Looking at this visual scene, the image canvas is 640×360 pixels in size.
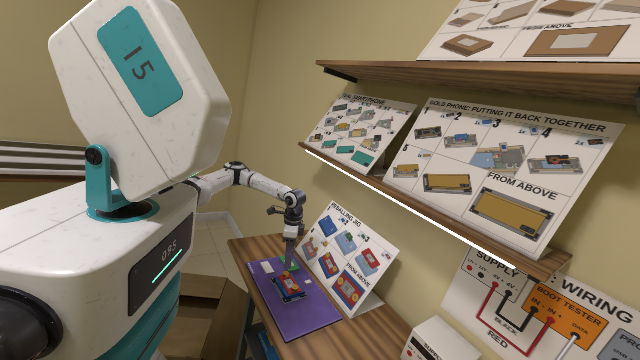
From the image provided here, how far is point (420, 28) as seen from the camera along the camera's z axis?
90.9cm

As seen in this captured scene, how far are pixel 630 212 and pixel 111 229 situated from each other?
98.1 centimetres

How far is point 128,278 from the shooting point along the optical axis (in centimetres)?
36.1

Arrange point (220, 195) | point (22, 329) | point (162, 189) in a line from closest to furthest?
point (22, 329) → point (162, 189) → point (220, 195)

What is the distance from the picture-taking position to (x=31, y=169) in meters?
1.403

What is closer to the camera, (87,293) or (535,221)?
(87,293)

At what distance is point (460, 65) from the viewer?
0.573 m

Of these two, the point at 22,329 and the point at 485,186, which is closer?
the point at 22,329

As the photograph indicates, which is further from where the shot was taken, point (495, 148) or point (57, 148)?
point (57, 148)

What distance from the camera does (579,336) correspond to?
56.7 centimetres

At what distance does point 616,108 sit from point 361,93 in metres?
0.802

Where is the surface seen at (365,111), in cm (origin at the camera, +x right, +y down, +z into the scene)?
(18.3, -27.6, 98.5)

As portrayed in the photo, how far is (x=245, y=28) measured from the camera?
2.214 meters

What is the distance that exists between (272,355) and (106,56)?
3.433 ft

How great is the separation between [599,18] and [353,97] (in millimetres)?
735

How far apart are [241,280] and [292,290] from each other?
4.282 ft

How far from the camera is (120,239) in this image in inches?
14.20

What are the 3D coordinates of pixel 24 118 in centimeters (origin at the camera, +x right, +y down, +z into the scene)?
(-204.2, -42.5, 169.2)

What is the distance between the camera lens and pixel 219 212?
107.75 inches

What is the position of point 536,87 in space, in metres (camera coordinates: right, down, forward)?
(0.497, -0.212, 0.562)

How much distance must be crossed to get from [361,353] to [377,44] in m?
1.183

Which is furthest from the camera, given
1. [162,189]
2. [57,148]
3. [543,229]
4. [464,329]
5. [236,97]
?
[236,97]

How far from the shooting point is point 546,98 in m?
0.623
